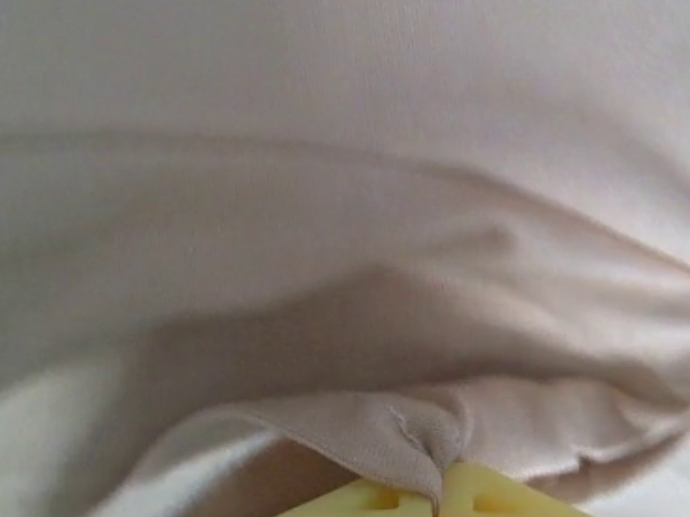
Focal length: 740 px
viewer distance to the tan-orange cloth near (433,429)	0.099 m
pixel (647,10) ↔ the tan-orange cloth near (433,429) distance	0.067 m
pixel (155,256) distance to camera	0.091 m
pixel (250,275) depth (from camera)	0.094 m
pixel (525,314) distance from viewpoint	0.105 m
